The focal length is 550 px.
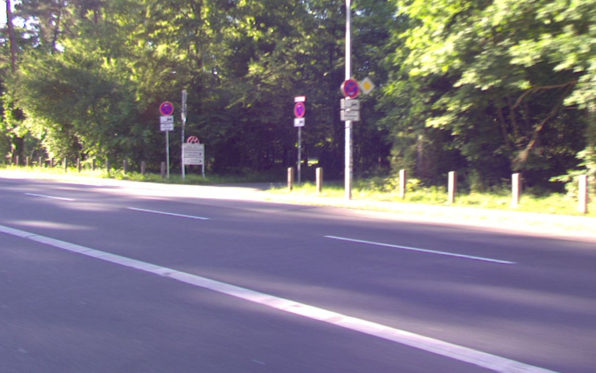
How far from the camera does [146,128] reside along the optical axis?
1115 inches

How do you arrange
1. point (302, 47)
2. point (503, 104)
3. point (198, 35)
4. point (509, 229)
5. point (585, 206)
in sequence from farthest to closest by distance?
point (302, 47) → point (198, 35) → point (503, 104) → point (585, 206) → point (509, 229)

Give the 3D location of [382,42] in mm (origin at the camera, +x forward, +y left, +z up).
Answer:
(23041, -3662, 6023)

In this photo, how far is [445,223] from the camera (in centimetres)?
1009

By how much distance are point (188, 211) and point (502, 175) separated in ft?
34.5

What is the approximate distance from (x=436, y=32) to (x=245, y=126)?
13961 millimetres

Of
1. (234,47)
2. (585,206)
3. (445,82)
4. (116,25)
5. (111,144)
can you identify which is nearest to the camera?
(585,206)

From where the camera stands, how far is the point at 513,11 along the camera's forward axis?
43.4ft

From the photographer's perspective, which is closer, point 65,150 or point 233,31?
point 233,31

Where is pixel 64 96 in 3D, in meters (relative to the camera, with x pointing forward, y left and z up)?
(31.19, 13.07, 4.93)

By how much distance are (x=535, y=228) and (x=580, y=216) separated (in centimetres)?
368

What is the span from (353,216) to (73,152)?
26.6 metres

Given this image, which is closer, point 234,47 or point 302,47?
point 302,47

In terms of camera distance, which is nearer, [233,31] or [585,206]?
[585,206]

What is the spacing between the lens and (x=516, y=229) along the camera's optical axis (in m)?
9.30

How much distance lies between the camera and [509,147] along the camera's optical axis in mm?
17180

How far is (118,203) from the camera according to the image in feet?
47.2

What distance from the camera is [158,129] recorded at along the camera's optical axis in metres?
24.6

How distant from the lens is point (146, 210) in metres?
12.5

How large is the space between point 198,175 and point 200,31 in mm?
7405

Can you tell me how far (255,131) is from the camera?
27.4m

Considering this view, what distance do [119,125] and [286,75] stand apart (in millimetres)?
9660

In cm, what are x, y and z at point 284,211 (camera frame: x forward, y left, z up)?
(1219, 29, -52)
